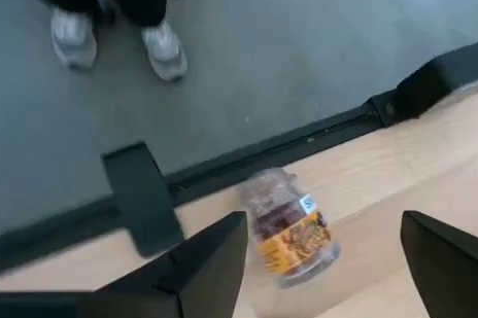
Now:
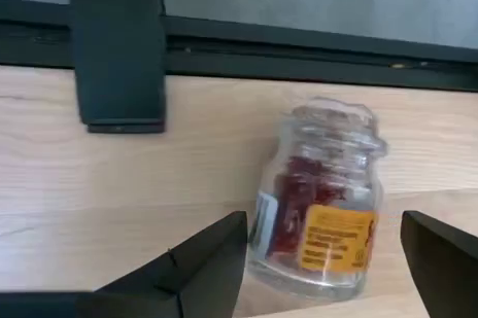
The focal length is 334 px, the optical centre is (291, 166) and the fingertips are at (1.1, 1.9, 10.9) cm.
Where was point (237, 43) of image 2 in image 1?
[209, 172]
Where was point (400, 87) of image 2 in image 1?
[319, 151]
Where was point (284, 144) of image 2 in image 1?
[248, 213]
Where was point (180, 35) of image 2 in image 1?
[176, 182]
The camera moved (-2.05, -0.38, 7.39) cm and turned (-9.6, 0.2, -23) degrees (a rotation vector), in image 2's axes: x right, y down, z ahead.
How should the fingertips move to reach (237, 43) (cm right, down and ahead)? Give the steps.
In image 1: (209, 172)
Lens distortion: small
With the camera's turn undone = (209, 172) rotated by (9.6, -0.2, 23) degrees = (222, 83)
Disparity in y = 83 - 43 = 40 px
Pixels from centre = 83 - 166 = -83 px
Depth = (focal length * move down - pixels from centre * move ahead) / disparity = (334 * (-0.38) - (-83) * 7.39) / 40 = (-126.92 - (-613.37)) / 40 = 486.45 / 40 = 12.2 cm
Right of the camera = (x - centre x) * depth / focal length = (237 - 291) * 12.2 / 334 = -2.0 cm
Down from the camera = (y - centre y) * depth / focal length = (43 - 166) * 12.2 / 334 = -4.5 cm
Offset = (right, down, depth) - fingertips = (-2.0, -4.5, 12.2) - (1.1, 1.9, 10.9) = (-3.1, -6.4, 1.3) cm
Between the fingers? no
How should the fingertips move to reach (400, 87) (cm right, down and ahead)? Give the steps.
In image 1: (319, 151)
Lens distortion: small
With the camera's turn undone = (319, 151) rotated by (9.6, -0.2, 23) degrees = (333, 108)
Disparity in x = 333 - 400 = -67 px
Pixels from centre = 333 - 291 = 42 px
Depth = (focal length * move right - pixels from centre * move ahead) / disparity = (334 * (-2.05) - 42 * 7.39) / (-67) = (-684.7 - 310.38) / (-67) = -995.08 / (-67) = 14.9 cm
Right of the camera = (x - centre x) * depth / focal length = (400 - 291) * 14.9 / 334 = 4.9 cm
Down from the camera = (y - centre y) * depth / focal length = (87 - 166) * 14.9 / 334 = -3.5 cm
Offset = (right, down, depth) - fingertips = (4.9, -3.5, 14.9) - (1.1, 1.9, 10.9) = (3.8, -5.4, 4.0) cm
Between the fingers? no
